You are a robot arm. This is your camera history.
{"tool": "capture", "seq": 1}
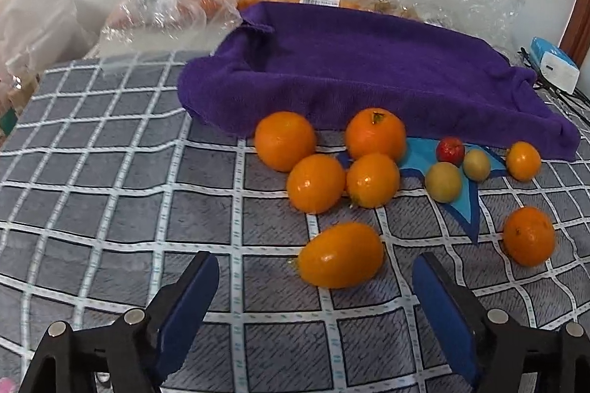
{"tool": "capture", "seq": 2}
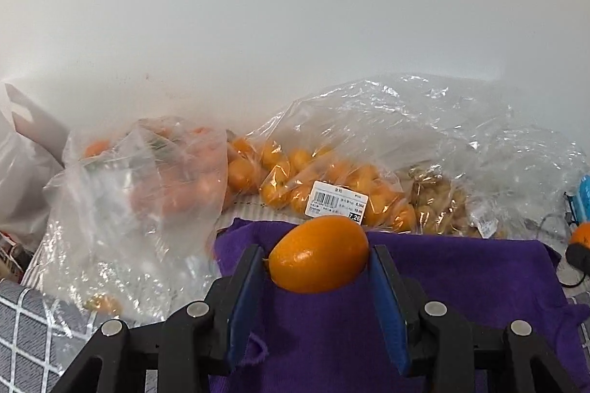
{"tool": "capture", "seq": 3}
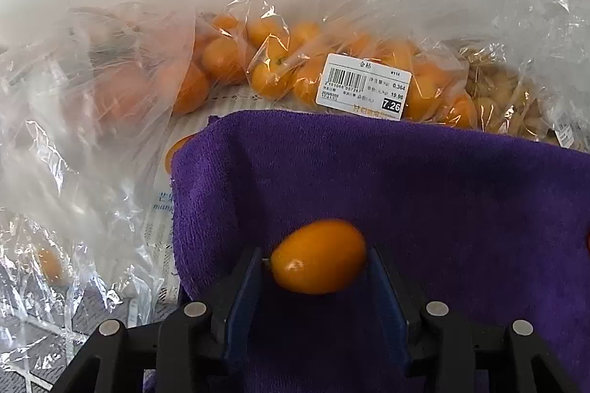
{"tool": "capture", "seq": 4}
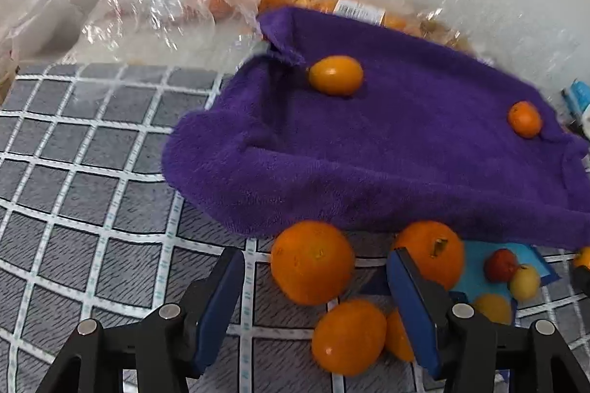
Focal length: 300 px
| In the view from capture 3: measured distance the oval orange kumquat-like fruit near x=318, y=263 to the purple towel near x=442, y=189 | 97 mm |
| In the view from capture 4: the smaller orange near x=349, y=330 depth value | 110 mm |
